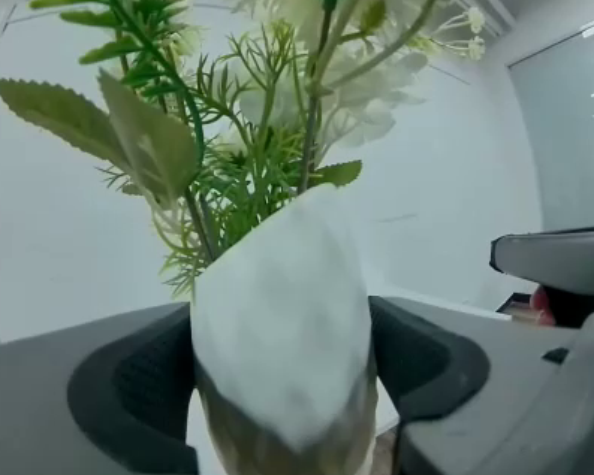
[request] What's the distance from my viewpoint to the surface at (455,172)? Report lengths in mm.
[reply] 1451 millimeters
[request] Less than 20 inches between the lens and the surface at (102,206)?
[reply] no
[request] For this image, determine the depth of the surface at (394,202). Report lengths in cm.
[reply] 122.1 centimeters
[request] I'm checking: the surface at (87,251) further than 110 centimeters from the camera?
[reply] no
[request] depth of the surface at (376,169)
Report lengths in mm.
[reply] 1163 millimeters
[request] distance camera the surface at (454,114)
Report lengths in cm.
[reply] 146.3 centimeters
